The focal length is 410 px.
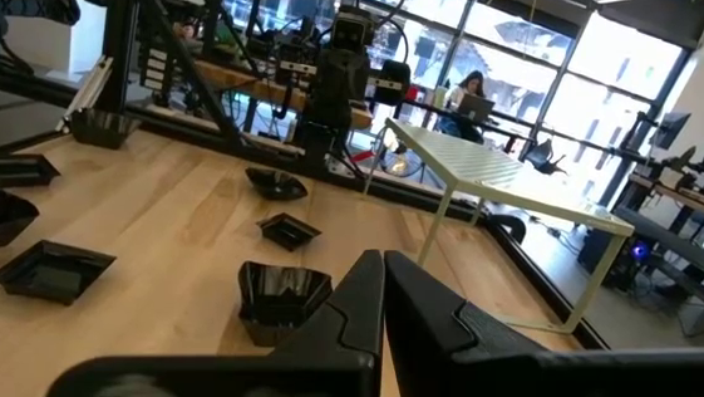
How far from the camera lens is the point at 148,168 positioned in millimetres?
578

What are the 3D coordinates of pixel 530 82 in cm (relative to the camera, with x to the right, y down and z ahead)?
(179.7, -117.0, 409.6)

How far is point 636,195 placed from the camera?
372.1 cm

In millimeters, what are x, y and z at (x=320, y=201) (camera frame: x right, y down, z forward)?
(-51, 5, 662)

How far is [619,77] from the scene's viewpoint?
4.030 m

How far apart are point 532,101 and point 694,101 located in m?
1.381

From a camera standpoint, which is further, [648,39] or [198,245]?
[648,39]

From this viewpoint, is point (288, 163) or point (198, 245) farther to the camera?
point (288, 163)

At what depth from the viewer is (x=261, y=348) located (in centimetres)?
32.5

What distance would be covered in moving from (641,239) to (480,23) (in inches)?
95.54

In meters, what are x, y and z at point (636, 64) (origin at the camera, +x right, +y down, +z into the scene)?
(2.812, -1.318, 3.984)

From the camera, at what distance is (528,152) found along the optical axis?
4317mm

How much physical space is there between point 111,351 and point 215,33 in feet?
5.939

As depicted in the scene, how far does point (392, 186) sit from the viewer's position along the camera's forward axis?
801 millimetres

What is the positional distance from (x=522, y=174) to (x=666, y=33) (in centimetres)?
452.3

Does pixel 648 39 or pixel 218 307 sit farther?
pixel 648 39

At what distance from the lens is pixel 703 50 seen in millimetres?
3737

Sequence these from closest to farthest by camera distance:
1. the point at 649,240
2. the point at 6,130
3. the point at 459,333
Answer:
the point at 459,333 → the point at 6,130 → the point at 649,240

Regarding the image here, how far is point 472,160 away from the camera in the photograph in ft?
1.759

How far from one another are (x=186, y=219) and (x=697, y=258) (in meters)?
3.661

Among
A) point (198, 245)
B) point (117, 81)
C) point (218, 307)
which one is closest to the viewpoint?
point (218, 307)

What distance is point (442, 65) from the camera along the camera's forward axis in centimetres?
409.3

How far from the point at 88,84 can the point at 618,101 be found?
4.705 meters
